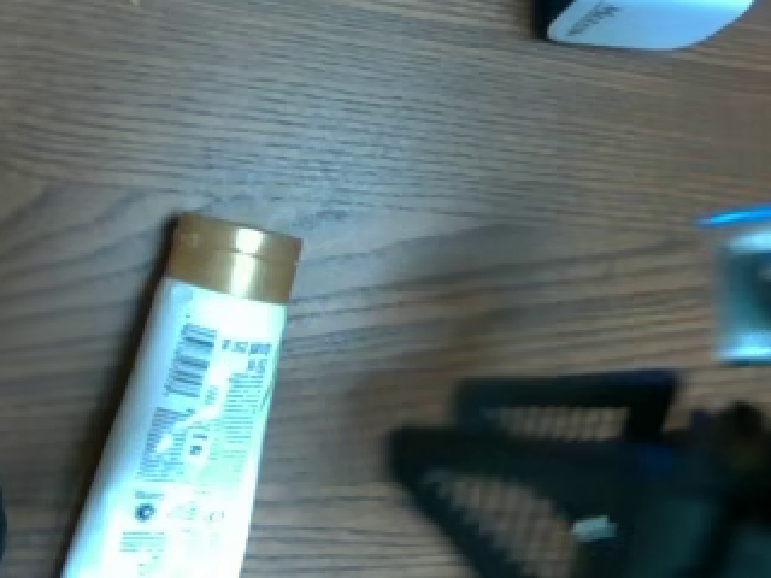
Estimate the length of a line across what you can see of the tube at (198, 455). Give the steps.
Real size ≈ 5.6 cm
Edges: (111, 428), (256, 473)
Size in the image = √((256 - 111)² + (473 - 428)²) = 152 px
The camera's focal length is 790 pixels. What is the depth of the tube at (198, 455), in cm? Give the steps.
Depth = focal length × real size / size in the image = 790 × 5.6 / 152 = 29.1 cm
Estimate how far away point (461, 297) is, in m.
0.36
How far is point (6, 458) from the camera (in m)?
0.30
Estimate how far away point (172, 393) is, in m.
0.28
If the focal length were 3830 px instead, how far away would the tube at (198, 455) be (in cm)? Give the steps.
Depth = focal length × real size / size in the image = 3830 × 5.6 / 152 = 141.1 cm
